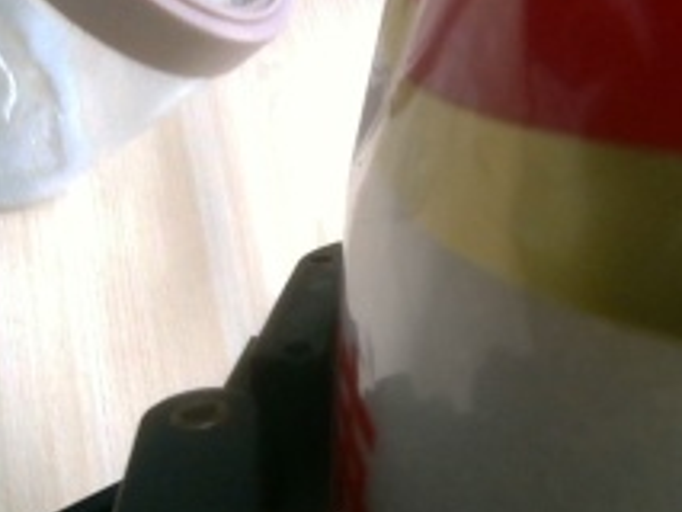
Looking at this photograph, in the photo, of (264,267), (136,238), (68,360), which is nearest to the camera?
(68,360)

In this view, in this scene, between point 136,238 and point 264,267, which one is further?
point 264,267

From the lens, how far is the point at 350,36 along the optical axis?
1.353 ft

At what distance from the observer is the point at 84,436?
7.62 inches

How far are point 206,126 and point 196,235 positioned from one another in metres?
0.052

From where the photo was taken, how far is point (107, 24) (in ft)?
0.455

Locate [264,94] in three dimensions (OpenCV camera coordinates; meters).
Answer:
(-0.034, -0.073, 0.321)

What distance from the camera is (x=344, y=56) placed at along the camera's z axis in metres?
0.397

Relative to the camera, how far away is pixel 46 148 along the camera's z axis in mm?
210

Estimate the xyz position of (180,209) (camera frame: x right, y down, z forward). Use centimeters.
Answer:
(-5.5, -1.6, 25.3)

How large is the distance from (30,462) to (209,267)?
0.091 m

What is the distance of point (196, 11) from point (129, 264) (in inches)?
4.12

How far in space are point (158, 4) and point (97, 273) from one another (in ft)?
0.337

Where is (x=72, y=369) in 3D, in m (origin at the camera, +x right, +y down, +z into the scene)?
(-0.071, 0.031, 0.198)

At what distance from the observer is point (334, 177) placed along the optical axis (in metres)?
0.342

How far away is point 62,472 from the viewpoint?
18.6 centimetres

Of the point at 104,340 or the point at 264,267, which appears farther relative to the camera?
the point at 264,267

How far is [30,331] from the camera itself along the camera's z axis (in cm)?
19.4

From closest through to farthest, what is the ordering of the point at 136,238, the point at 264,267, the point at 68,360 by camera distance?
1. the point at 68,360
2. the point at 136,238
3. the point at 264,267

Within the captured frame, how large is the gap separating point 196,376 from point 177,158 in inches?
3.19

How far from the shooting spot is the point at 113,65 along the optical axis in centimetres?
15.1

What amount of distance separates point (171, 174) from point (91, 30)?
11.7cm
